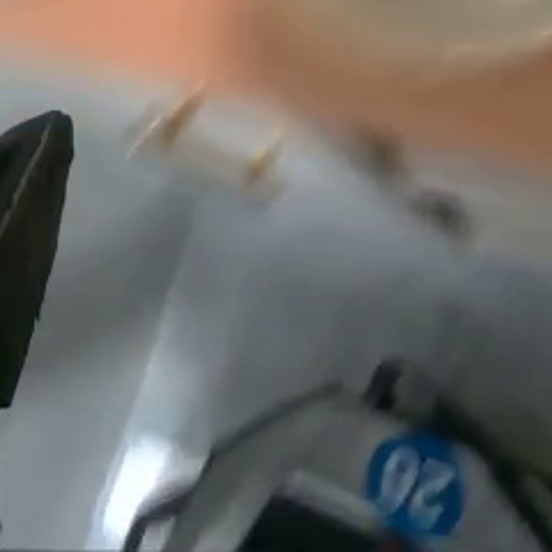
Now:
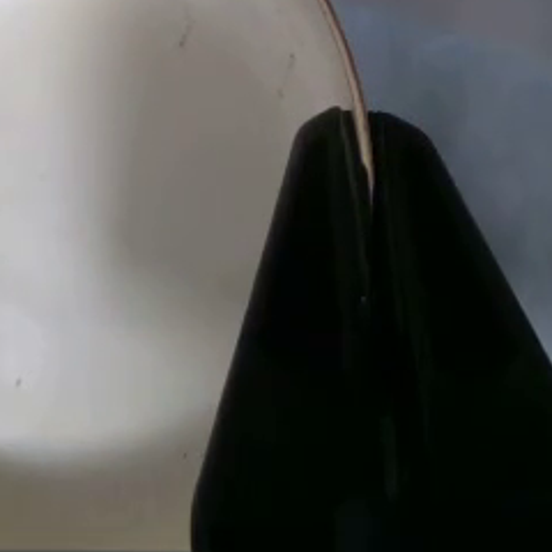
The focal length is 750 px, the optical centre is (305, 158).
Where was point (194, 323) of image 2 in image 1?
out of view
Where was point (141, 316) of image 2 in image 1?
out of view
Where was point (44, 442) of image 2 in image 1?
out of view
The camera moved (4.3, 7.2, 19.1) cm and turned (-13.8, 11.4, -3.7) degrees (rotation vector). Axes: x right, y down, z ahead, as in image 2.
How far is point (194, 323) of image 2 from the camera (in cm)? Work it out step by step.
Same point in image 1: out of view, so can't triangulate
Estimated depth ≈ 16.3 cm
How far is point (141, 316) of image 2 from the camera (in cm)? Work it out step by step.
Same point in image 1: out of view, so can't triangulate
Estimated depth ≈ 16.7 cm
